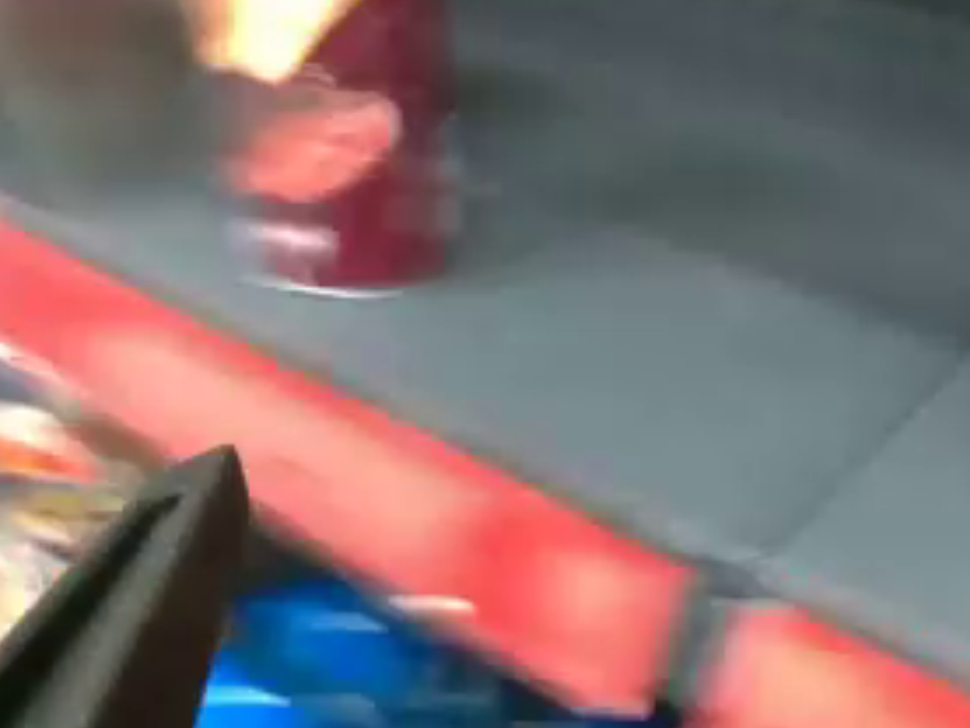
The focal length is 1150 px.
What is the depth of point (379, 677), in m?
0.633
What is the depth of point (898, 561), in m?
0.284
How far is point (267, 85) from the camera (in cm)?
32.7
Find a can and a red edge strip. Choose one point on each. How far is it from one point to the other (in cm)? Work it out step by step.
Can: pixel (320, 29), depth ≈ 31.2 cm
Red edge strip: pixel (562, 596), depth ≈ 30.4 cm
Gap across the image ≈ 16.8 cm
Depth gap = 31.2 - 30.4 = 0.8 cm
Distance = √(gap across the image² + depth gap²) = √(16.8² + 0.8²) = 16.8 cm
